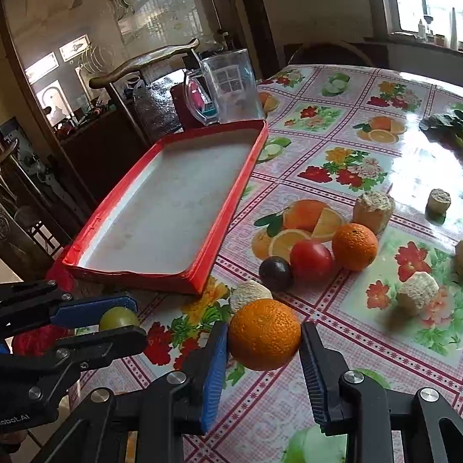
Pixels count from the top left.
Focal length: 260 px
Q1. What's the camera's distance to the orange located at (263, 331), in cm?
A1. ~11 centimeters

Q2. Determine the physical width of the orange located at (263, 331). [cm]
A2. ~3 centimeters

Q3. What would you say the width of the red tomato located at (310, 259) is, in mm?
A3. ~31 millimeters

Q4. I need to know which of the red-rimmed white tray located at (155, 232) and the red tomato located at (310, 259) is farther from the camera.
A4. the red-rimmed white tray

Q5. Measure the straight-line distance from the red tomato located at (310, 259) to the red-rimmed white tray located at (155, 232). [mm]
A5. ~189 millimeters

